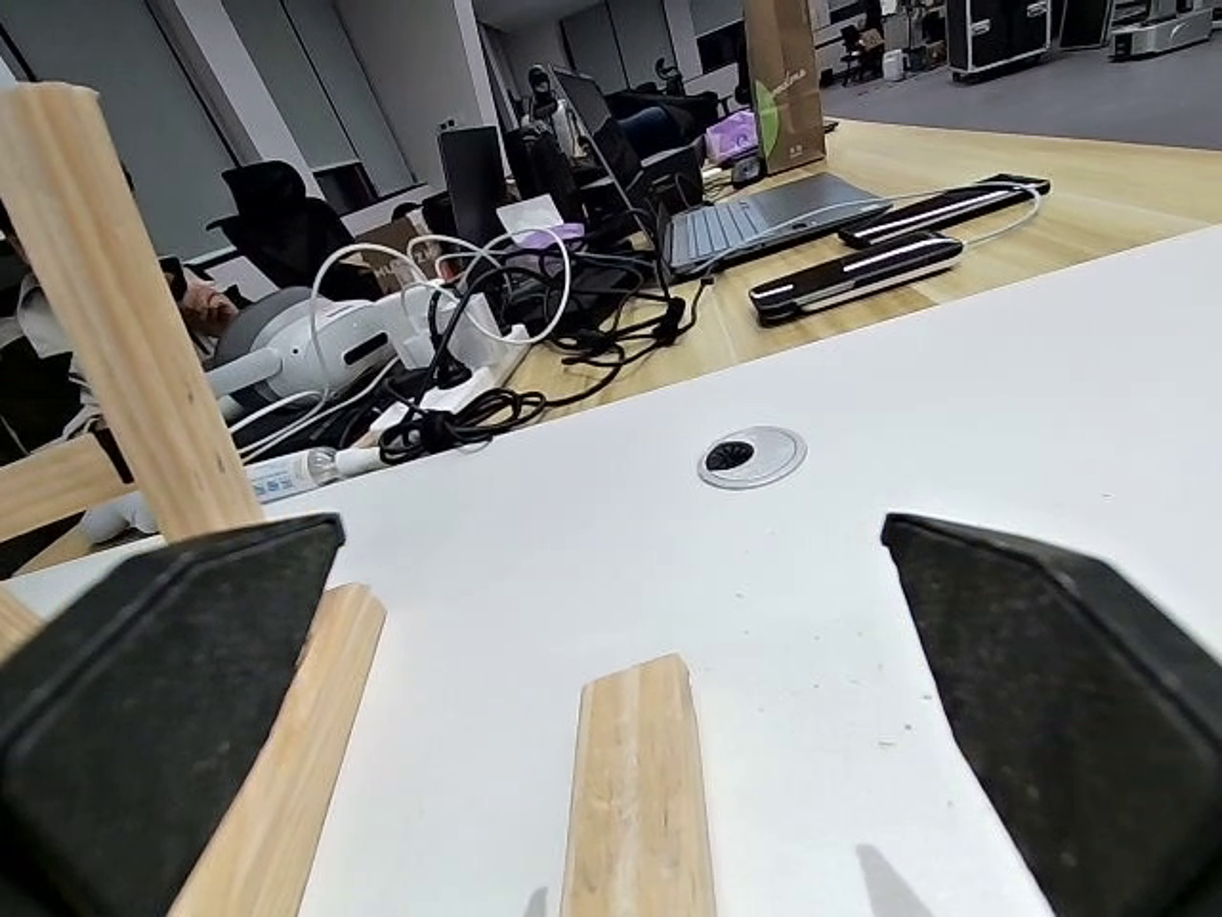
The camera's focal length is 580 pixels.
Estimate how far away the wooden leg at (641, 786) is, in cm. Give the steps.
True size ≈ 3.7 cm
Endpoints: (573, 786), (701, 786)
Size in pixels = 701 - 573 = 128 px
Distance from the camera = focal length × true size / size in pixels = 580 × 3.7 / 128 = 16.8 cm
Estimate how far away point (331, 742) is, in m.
0.23
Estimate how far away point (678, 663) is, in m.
0.19
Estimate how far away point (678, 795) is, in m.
0.16
